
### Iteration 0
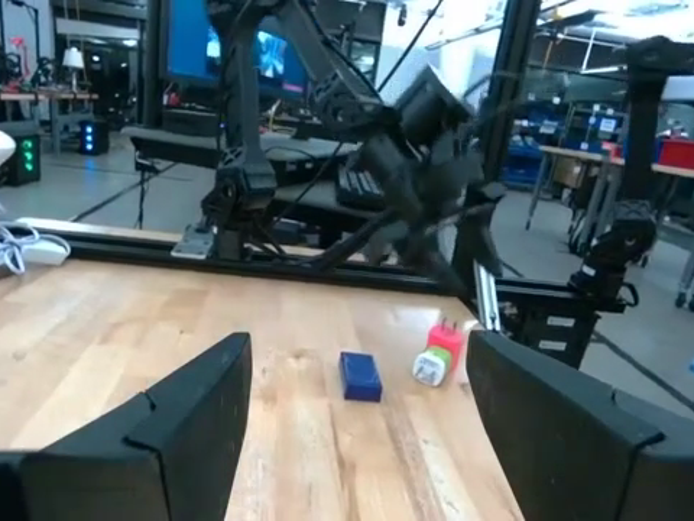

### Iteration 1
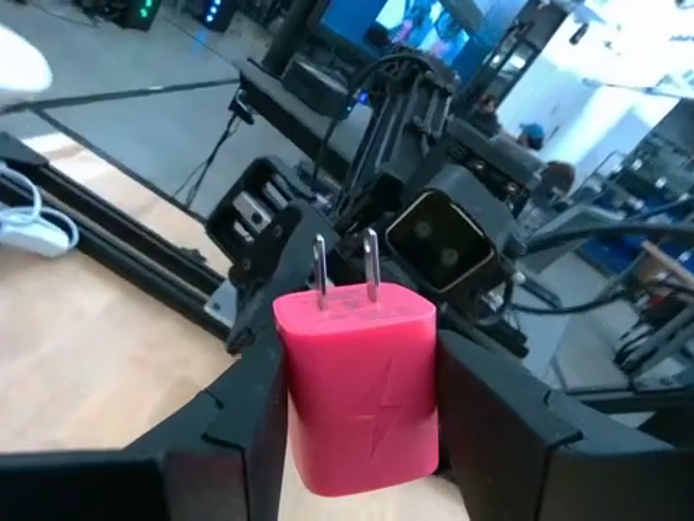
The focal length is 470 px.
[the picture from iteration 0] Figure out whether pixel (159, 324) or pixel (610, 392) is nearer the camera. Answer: Pixel (610, 392).
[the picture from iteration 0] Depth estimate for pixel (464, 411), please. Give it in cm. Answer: 44.4 cm.
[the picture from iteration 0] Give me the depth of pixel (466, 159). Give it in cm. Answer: 47.7 cm.
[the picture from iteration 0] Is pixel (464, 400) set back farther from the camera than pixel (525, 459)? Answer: Yes.
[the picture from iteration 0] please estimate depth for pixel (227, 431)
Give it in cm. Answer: 8.5 cm.
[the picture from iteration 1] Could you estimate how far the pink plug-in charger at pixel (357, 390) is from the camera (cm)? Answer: 9.6 cm.
